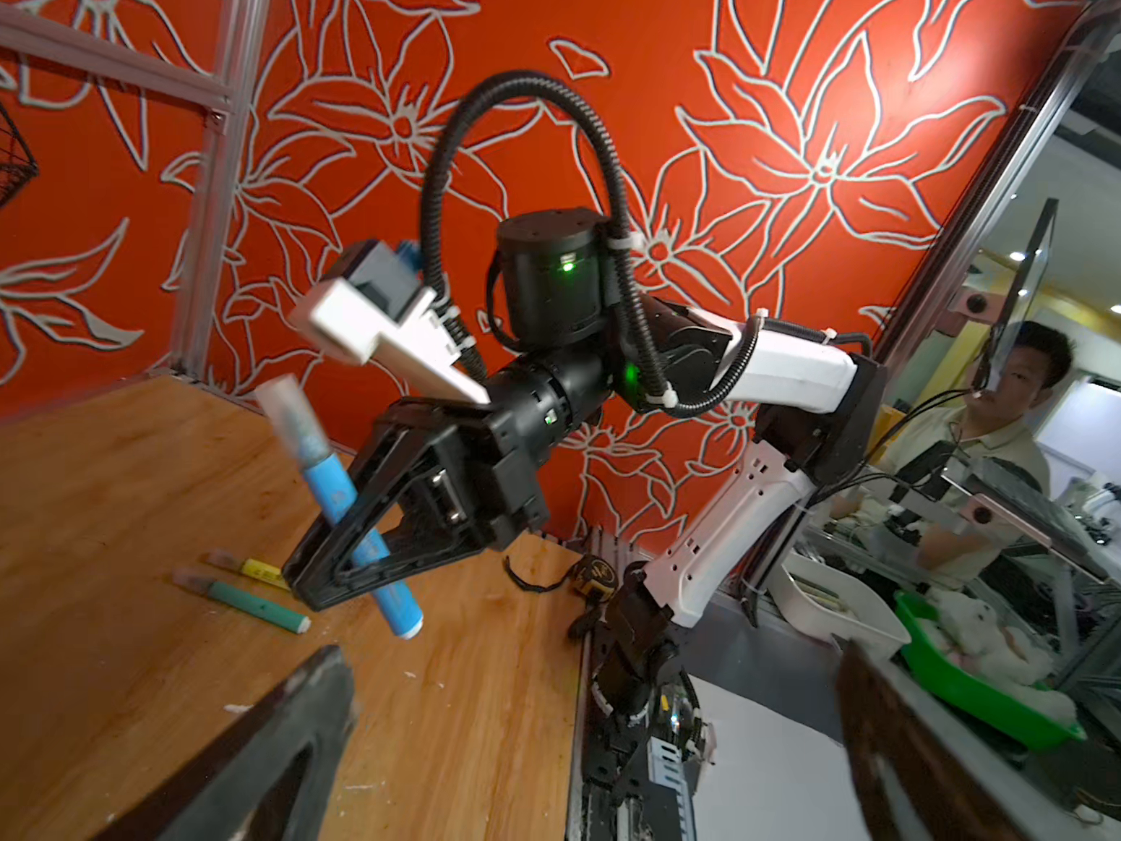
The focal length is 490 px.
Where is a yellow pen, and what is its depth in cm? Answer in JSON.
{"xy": [253, 568], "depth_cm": 51.1}
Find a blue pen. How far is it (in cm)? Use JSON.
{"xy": [282, 399], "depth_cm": 20.0}
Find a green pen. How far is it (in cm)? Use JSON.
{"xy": [195, 583], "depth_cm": 47.8}
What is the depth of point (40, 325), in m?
0.578
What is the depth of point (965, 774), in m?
0.063
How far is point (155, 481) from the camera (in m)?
0.564
